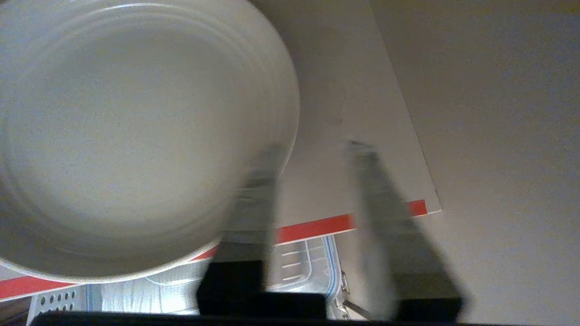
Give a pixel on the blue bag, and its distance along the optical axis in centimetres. not in view
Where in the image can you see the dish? <135, 135>
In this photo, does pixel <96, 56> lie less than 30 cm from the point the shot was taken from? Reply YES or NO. YES
